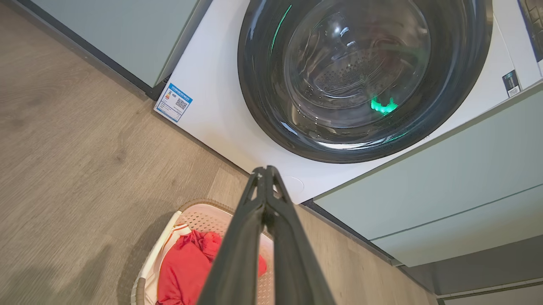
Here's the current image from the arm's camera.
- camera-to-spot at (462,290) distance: 1262mm
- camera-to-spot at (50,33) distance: 547mm
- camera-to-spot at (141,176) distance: 521mm
